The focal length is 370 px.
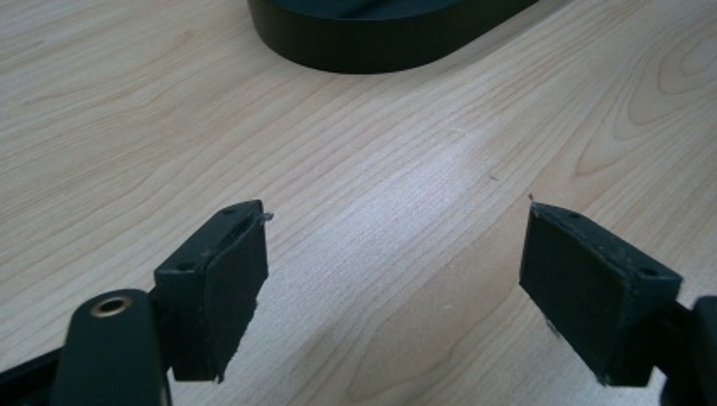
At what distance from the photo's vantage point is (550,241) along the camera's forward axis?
8.4 centimetres

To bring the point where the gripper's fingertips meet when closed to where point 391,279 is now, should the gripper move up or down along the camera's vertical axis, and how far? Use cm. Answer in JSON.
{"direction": "down", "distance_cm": 2.1}

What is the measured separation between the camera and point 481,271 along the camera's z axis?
0.442ft

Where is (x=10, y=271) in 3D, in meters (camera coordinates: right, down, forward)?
(-0.137, 0.027, 0.143)

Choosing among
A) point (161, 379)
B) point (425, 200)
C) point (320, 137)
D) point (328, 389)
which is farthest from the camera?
point (320, 137)

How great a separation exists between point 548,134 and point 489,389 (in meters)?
0.116

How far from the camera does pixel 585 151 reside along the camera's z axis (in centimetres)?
16.3

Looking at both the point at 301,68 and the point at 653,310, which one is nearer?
the point at 653,310

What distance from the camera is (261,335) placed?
12.6 cm

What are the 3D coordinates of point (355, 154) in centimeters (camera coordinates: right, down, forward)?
(-0.1, -2.2, 16.8)

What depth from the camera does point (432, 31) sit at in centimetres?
18.7

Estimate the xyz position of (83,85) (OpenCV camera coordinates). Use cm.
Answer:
(-15.6, -6.7, 20.6)

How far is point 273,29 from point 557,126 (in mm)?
154

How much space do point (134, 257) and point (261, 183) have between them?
58 mm

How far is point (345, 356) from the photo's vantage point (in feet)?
0.397

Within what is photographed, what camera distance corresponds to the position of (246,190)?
16.0 centimetres

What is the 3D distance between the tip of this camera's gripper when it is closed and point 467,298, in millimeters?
42

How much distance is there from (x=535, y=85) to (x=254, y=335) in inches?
6.97

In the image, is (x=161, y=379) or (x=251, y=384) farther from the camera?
(x=251, y=384)

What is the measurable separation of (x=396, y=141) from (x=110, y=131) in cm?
14.4

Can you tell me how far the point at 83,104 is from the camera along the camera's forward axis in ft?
0.645

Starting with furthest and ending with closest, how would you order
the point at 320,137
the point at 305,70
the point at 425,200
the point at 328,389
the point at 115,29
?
the point at 115,29 → the point at 305,70 → the point at 320,137 → the point at 425,200 → the point at 328,389

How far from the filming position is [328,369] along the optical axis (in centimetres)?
11.9

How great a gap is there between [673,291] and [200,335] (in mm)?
85

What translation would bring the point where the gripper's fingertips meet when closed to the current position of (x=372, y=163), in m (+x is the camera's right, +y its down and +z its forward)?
(-0.003, -0.025, 0.052)

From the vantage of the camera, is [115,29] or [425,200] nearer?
[425,200]

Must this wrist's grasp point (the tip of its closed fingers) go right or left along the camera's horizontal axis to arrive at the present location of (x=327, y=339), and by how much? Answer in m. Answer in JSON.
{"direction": "left", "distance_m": 0.020}
